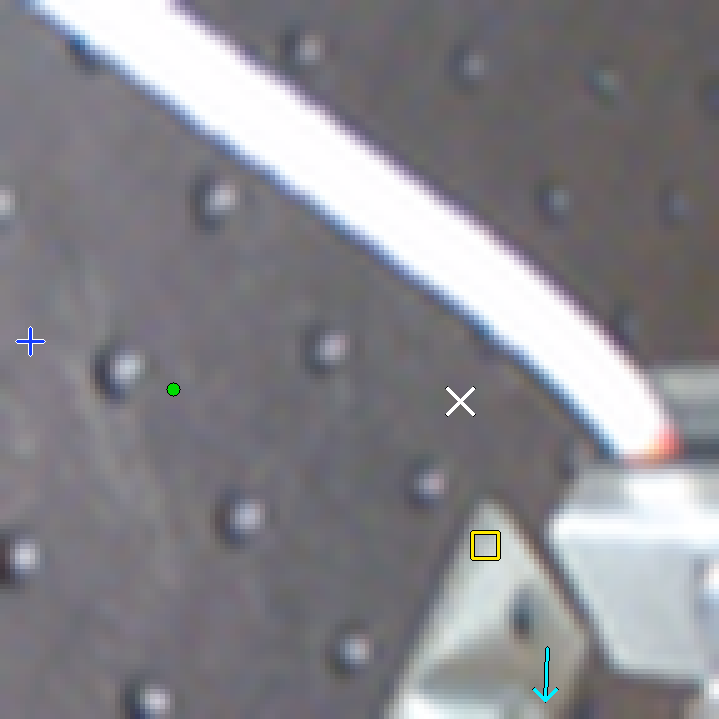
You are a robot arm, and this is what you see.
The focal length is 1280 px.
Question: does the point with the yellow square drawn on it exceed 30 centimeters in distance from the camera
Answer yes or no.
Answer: No

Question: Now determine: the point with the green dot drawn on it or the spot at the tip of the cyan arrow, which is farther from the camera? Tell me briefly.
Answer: the spot at the tip of the cyan arrow

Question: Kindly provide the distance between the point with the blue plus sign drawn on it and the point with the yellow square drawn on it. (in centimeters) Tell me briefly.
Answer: 8.1 centimeters or so.

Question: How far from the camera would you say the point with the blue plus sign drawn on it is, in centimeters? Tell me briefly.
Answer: Close to 16.8 centimeters.

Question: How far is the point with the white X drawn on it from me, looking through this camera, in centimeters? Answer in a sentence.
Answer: Its depth is about 21.2 centimeters.

